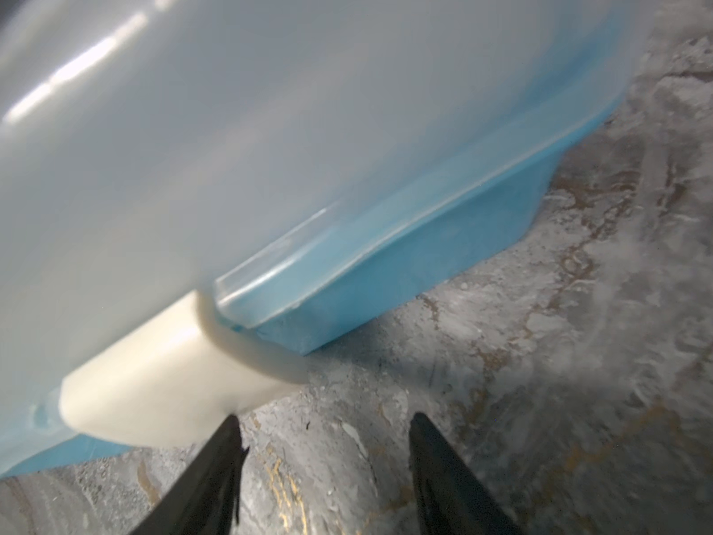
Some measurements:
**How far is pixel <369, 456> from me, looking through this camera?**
Depth: 120 millimeters.

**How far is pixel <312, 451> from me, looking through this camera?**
Depth: 127 millimeters.

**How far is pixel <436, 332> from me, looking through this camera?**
Depth: 129 millimeters.

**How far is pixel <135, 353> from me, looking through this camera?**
Depth: 57 millimeters.

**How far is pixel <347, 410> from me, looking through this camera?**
Depth: 129 millimeters.

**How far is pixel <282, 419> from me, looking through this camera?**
Depth: 137 millimeters.

